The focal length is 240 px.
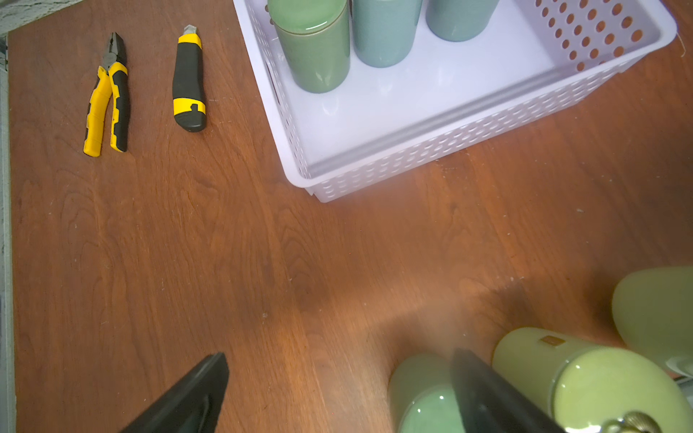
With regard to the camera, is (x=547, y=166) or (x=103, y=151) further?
(x=103, y=151)

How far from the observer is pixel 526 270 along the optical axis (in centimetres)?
25.0

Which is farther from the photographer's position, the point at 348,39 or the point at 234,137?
the point at 234,137

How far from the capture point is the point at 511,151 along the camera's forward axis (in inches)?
10.78

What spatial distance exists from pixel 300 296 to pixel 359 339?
0.247 feet

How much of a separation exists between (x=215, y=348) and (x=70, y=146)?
1.118 ft

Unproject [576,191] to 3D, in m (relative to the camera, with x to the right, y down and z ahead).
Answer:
(0.251, -0.029, 0.259)

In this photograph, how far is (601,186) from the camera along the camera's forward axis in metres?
0.26

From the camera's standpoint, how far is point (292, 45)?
254 mm

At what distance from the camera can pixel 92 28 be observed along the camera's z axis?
37.9cm

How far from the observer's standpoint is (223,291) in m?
0.28

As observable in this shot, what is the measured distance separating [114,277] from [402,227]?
0.35 m

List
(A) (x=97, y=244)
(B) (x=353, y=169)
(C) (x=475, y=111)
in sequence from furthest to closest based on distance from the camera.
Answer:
(A) (x=97, y=244), (C) (x=475, y=111), (B) (x=353, y=169)

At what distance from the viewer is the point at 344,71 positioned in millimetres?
298

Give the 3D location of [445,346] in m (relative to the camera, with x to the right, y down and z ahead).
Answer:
(0.104, 0.118, 0.243)

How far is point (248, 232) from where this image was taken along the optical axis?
288 millimetres

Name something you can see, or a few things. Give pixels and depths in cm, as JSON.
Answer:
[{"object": "green canister", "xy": [419, 393], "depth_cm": 17.1}]

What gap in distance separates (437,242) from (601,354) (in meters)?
0.14
